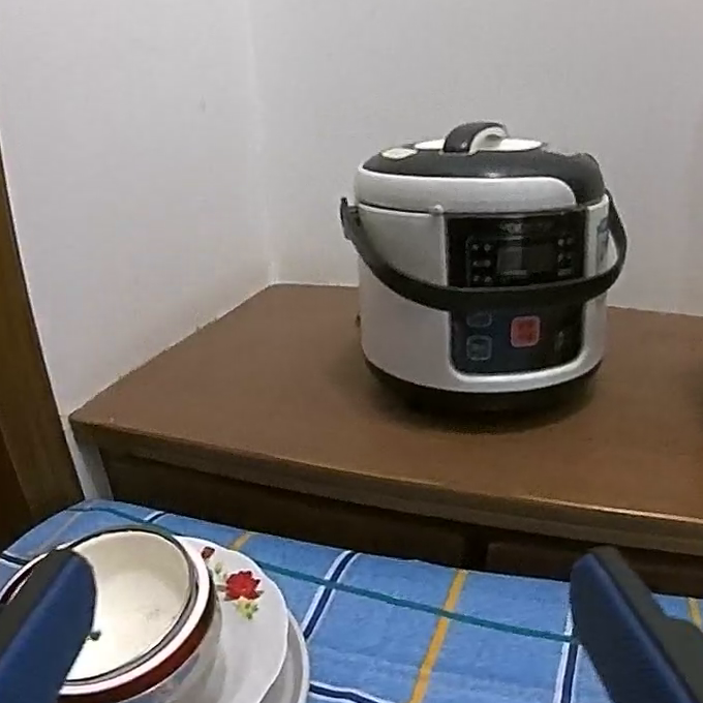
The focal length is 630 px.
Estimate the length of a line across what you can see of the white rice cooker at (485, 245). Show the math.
Actual size ≈ 21.2 cm
Opposite edges: (466, 124), (512, 406)
Apparent size = √((512 - 466)² + (406 - 124)²) = 286 px
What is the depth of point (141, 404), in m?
0.565
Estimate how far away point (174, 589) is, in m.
0.291
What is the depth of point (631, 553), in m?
0.381
